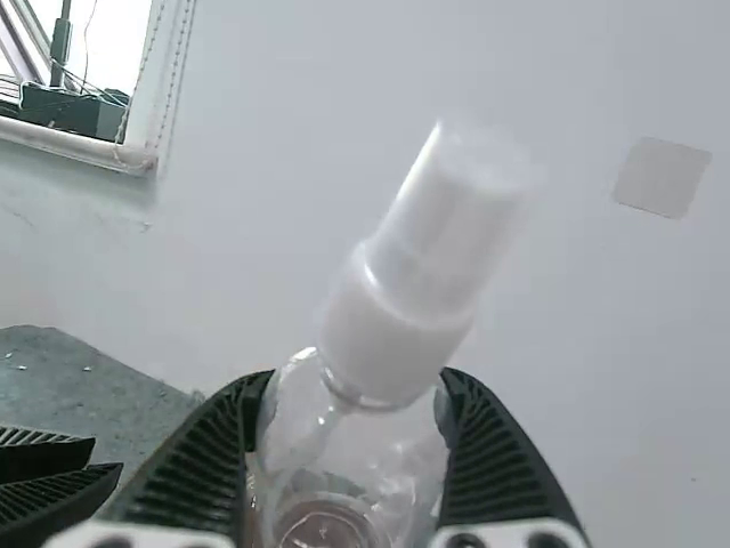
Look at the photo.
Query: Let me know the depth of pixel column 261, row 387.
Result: 0.119 metres
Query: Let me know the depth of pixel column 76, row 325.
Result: 0.794 metres
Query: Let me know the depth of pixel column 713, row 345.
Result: 0.457 metres
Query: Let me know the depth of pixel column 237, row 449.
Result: 0.099 metres
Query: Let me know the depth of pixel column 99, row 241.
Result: 0.765 metres
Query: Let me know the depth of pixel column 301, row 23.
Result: 0.615 metres
